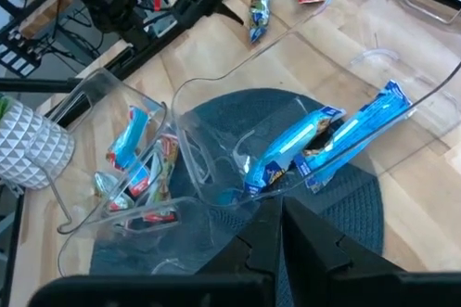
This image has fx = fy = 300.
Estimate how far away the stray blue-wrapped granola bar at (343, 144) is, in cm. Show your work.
True size ≈ 12.9 cm
Edge pixels: (304, 176), (404, 95)
Apparent size = √((404 - 304)² + (176 - 95)²) = 129 px
Distance from the camera = focal length · true size / apparent size = 300 · 12.9 / 129 = 30.0 cm
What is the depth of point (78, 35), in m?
1.532
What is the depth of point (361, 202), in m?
0.283
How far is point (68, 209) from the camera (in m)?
0.498
